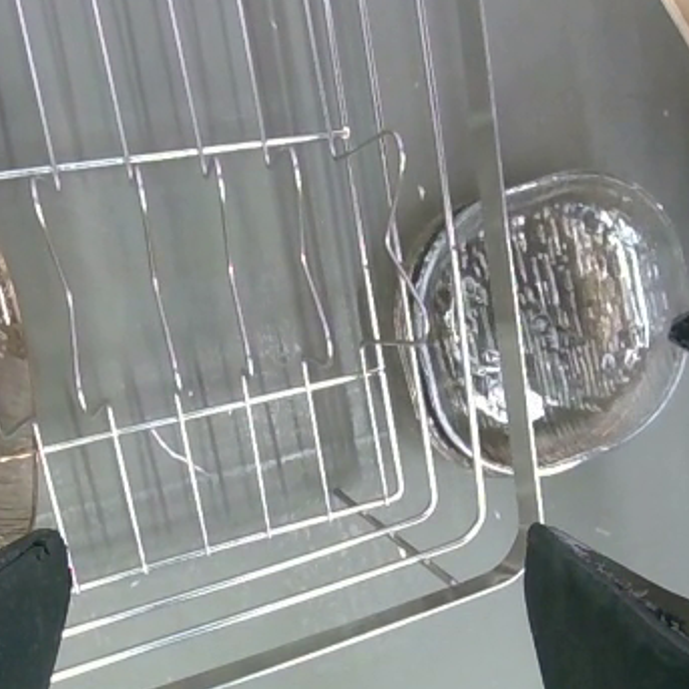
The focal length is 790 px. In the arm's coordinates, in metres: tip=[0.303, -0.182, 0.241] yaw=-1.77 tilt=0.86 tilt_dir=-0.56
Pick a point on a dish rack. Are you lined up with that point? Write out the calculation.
Dish rack: at (207, 171)
Spot straight below the gripper: (111, 452)
Error right in the image ≈ 0.045 m
Error up in the image ≈ 0.126 m
Image right, in the arm's axes = (cos(yaw), sin(yaw)) = (cos(-1.77), sin(-1.77)) = (-0.198, -0.980)
Image up, in the arm's axes = (-sin(yaw), cos(yaw)) = (0.980, -0.198)
Move = error right × image right + error up × image up = 0.045 × (-0.198, -0.980) + 0.126 × (0.980, -0.198) = (0.115, -0.069) m
New position = tip + move = (0.303, -0.182) + (0.115, -0.069) = (0.418, -0.251) m
Length of the move = √(0.115² + (-0.069)²) = 0.134 m
Lined up (within 0.02 m)? 0.134 ≥ 0.02, so no
